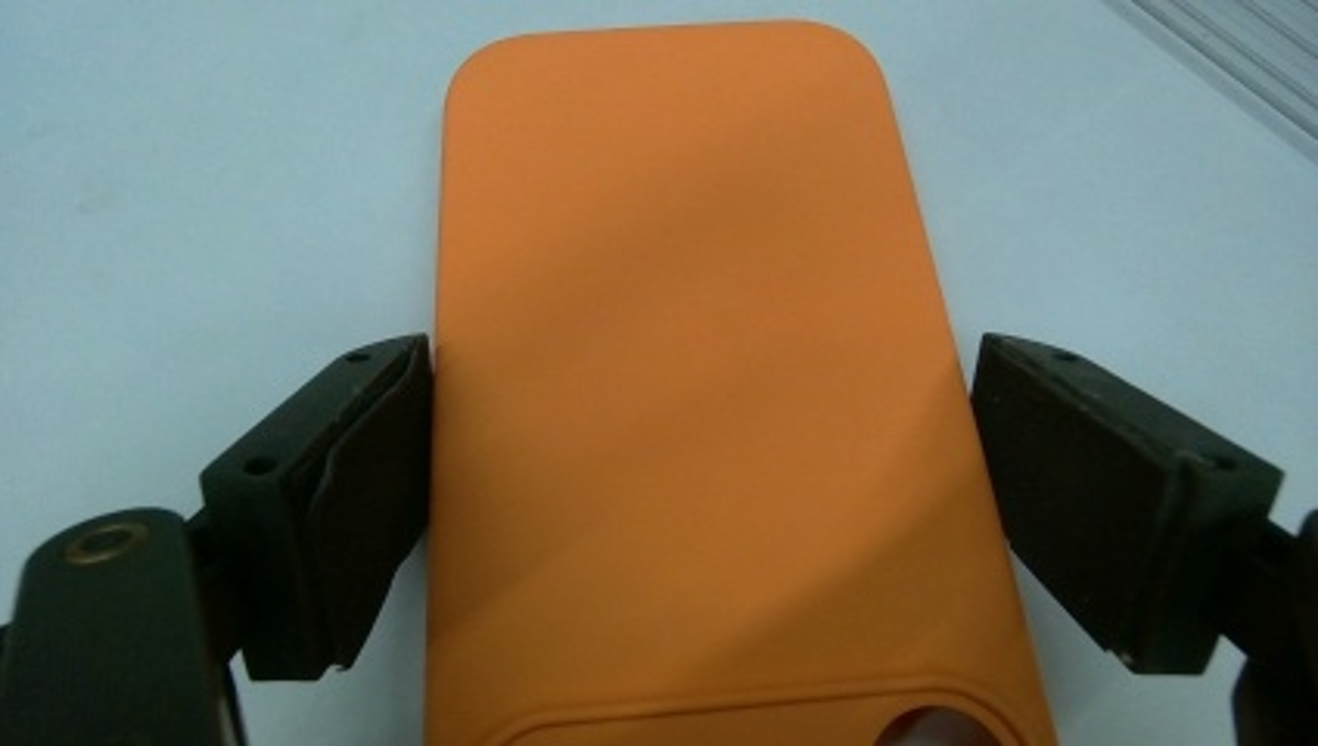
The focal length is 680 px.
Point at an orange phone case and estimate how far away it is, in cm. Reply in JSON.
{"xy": [719, 567], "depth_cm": 8.0}
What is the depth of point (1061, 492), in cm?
7.5
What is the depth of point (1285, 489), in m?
0.103
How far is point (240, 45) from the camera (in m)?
0.132
